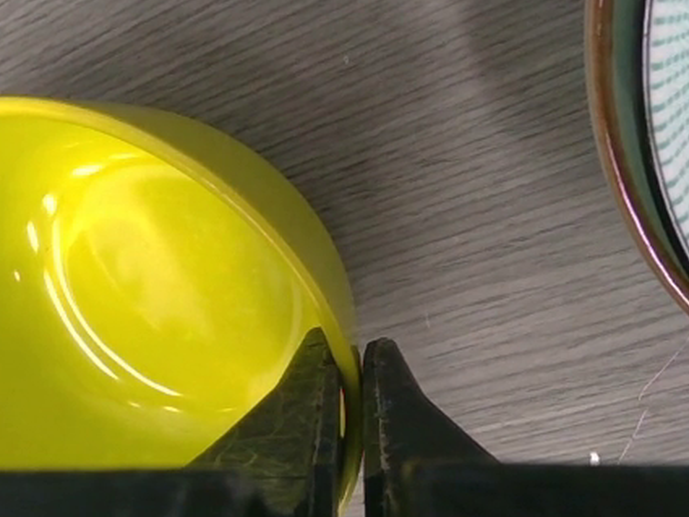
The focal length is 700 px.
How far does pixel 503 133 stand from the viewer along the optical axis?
15.4 centimetres

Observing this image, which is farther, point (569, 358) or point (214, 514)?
point (569, 358)

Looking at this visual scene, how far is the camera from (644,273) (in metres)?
0.16

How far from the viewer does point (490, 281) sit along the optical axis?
16.9 centimetres

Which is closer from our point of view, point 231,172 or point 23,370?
point 231,172

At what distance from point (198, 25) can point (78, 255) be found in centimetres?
6.4

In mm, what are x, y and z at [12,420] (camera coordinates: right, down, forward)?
(-81, 40, 172)

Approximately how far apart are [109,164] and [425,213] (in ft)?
0.24

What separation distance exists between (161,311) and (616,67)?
13.1cm

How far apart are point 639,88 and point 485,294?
96 millimetres

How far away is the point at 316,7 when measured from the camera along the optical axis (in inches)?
5.97

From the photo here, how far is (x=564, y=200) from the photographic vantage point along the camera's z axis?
0.517ft

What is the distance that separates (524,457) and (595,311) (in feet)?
0.15

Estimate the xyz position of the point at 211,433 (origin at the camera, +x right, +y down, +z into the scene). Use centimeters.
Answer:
(-3.5, 4.6, 18.4)

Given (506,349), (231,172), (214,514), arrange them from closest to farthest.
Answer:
(214,514) < (231,172) < (506,349)

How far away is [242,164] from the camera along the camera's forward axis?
13.9cm

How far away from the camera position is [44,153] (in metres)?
0.16

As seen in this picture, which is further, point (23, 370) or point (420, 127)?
point (23, 370)

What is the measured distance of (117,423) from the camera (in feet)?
0.60

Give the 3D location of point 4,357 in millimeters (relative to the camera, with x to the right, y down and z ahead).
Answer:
(-84, 24, 175)

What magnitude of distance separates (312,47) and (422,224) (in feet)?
0.16

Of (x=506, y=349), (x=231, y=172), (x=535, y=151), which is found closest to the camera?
(x=231, y=172)

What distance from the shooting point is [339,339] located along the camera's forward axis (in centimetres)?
12.3
